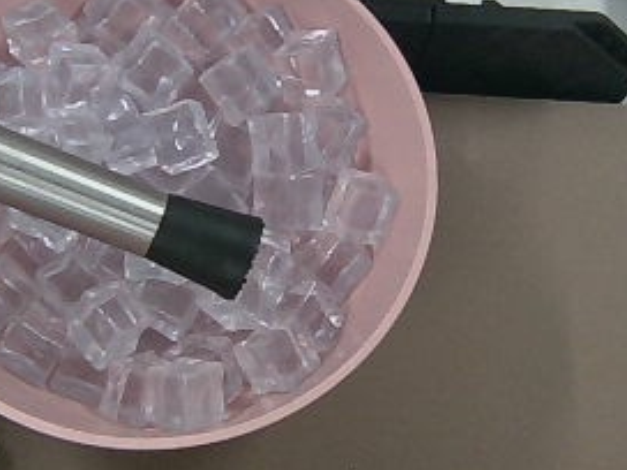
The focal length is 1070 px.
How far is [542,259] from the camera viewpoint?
0.478 meters

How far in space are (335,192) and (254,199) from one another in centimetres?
3.2

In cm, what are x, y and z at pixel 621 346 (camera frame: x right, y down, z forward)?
(13.5, 4.9, 46.7)

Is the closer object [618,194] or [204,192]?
[204,192]

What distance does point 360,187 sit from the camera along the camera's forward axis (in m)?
0.417

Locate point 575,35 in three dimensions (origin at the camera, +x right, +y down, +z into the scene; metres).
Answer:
(0.114, -0.087, 0.467)

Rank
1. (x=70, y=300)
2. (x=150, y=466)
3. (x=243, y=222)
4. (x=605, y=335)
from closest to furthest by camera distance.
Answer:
(x=243, y=222), (x=70, y=300), (x=150, y=466), (x=605, y=335)

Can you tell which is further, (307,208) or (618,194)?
(618,194)

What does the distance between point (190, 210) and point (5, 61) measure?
0.338 feet

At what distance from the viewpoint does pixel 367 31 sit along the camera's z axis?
1.318ft

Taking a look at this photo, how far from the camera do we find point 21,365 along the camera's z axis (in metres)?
0.399

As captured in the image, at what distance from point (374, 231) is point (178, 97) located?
93 mm

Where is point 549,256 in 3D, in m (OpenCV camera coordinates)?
(0.106, 0.010, 0.478)

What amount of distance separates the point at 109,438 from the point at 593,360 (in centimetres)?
22.2

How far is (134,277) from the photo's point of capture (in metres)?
0.406

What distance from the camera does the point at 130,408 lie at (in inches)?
15.45

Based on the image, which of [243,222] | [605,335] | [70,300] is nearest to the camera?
[243,222]

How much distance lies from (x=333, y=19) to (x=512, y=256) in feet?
0.455

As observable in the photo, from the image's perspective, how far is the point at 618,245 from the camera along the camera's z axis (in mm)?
483

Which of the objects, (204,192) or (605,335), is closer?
(204,192)

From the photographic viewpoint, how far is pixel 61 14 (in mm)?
417

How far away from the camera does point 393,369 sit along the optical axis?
457 millimetres

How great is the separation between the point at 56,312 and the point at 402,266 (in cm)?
13.0
